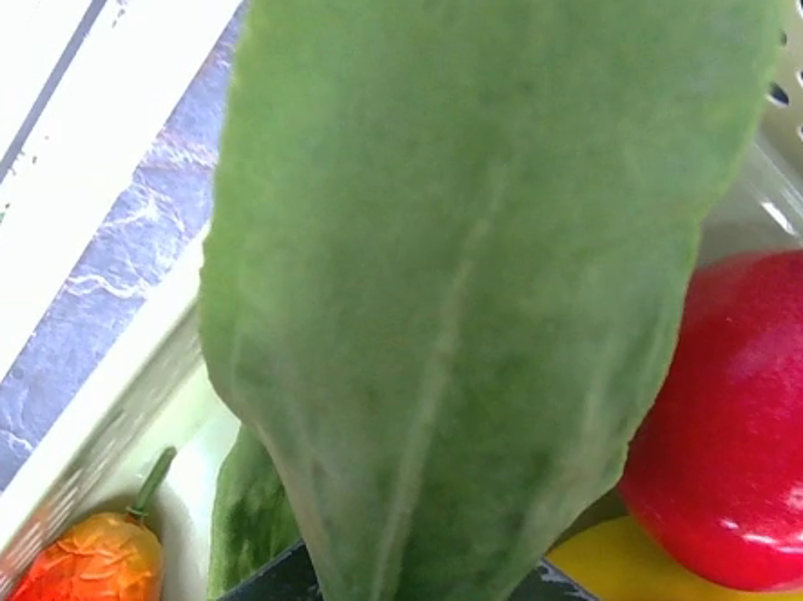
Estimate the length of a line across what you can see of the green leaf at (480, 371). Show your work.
Actual size ≈ 4.7 cm
Edges: (202, 302), (645, 413)
Apparent size = √((645 - 202)² + (413 - 302)²) = 457 px
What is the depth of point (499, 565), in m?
0.07
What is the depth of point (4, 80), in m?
0.19
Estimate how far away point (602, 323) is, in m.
0.06
